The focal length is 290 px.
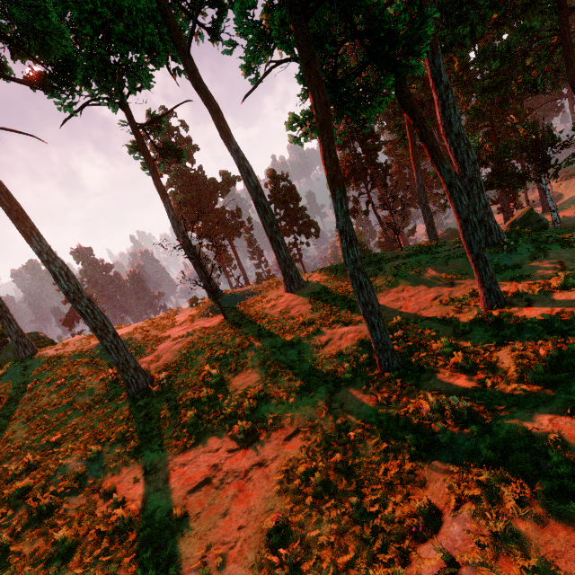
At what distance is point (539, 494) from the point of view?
445cm

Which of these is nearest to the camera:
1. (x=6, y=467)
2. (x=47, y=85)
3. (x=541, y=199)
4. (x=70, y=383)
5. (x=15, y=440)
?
(x=6, y=467)

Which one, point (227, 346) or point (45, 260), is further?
point (227, 346)

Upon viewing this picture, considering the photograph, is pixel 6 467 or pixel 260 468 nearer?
pixel 260 468

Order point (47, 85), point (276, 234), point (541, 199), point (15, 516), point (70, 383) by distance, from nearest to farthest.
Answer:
point (15, 516) < point (47, 85) < point (70, 383) < point (276, 234) < point (541, 199)

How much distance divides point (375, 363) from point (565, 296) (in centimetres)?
667

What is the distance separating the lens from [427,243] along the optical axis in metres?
26.0

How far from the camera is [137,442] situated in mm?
10141

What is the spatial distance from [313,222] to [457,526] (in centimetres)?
4674

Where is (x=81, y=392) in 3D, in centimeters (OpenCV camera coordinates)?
(-994, 505, 1386)

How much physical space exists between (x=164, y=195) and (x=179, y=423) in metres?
15.9

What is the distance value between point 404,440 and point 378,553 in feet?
8.13

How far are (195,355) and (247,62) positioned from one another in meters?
13.3

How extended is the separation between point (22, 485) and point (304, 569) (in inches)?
360

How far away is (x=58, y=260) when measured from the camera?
11516 millimetres

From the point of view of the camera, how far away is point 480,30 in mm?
24781

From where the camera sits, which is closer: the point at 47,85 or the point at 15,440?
the point at 15,440

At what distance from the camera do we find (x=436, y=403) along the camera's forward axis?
24.5 feet

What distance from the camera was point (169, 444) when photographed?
10016 mm

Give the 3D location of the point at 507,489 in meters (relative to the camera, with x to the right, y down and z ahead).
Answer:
(3.49, 3.21, 4.57)

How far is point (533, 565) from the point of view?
12.0 feet

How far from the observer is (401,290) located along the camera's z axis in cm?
1586

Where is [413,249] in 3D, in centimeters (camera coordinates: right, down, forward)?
(995, -301, 2266)
